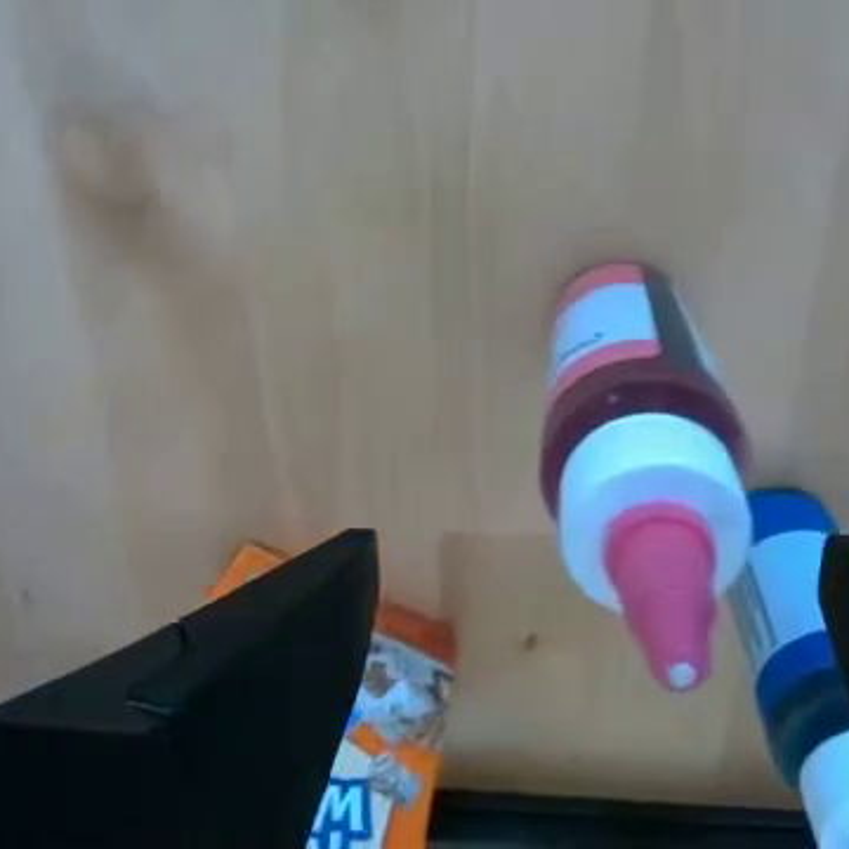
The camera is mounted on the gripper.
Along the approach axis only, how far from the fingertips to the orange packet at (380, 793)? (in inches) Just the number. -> 1.7
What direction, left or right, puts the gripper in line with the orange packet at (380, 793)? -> left
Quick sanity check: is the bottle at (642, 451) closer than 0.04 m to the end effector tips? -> Yes
